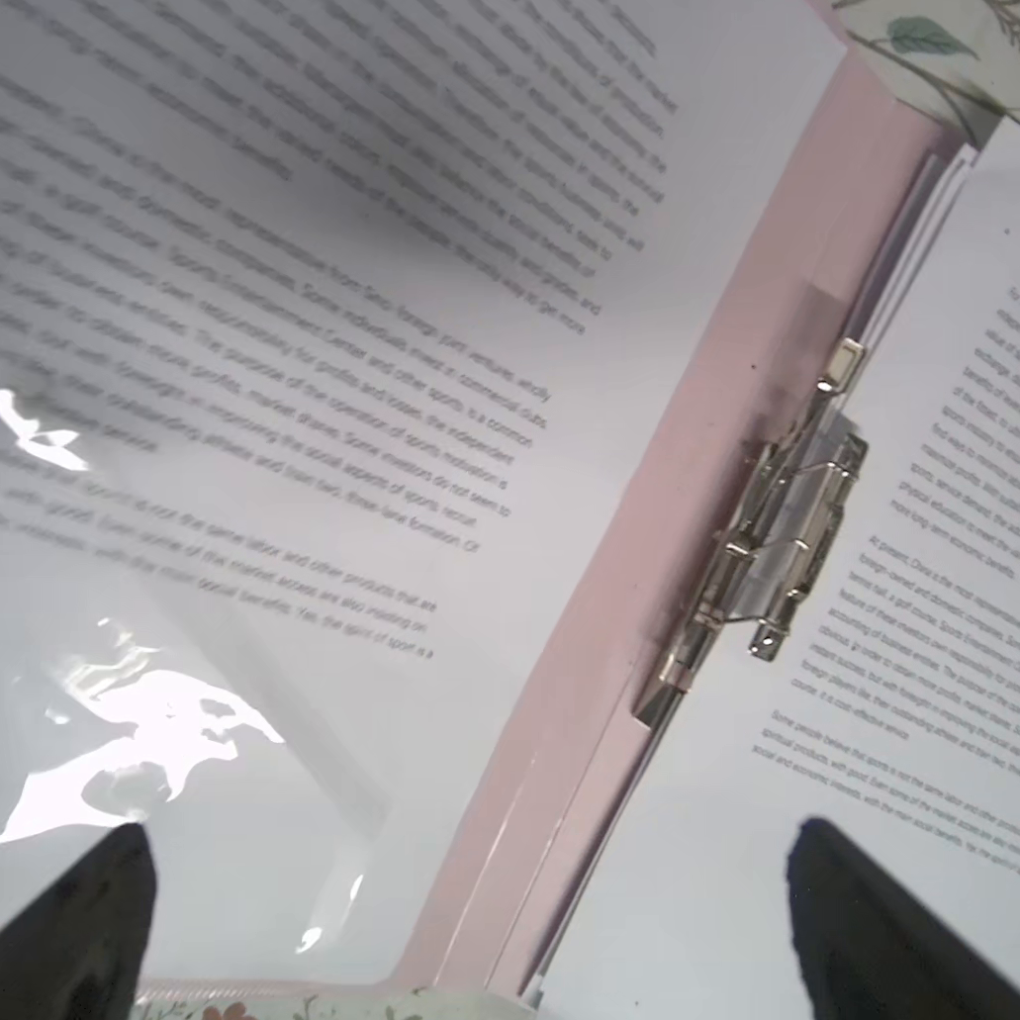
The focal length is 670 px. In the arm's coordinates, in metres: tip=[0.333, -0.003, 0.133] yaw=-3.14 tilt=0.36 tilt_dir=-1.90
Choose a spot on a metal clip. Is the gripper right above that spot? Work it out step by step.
Metal clip: pixel (772, 532)
Where the gripper would land: (420, 627)
Error right in the image ≈ 0.110 m
Error up in the image ≈ 0.022 m
Image right, in the arm's axes = (cos(yaw), sin(yaw)) = (cos(-3.14), sin(-3.14)) = (-1.000, -0.002)
Image up, in the arm's axes = (-sin(yaw), cos(yaw)) = (0.002, -1.000)
Move = error right * image right + error up * image up = 0.110 * (-1.000, -0.002) + 0.022 * (0.002, -1.000) = (-0.110, -0.022) m
Target = tip + move = (0.333, -0.003) + (-0.110, -0.022) = (0.223, -0.025) m
Length of the move = sqrt((-0.110)^2 + (-0.022)^2) = 0.112 m
Lined up (within 0.02 m)? 0.112 >= 0.02, so no
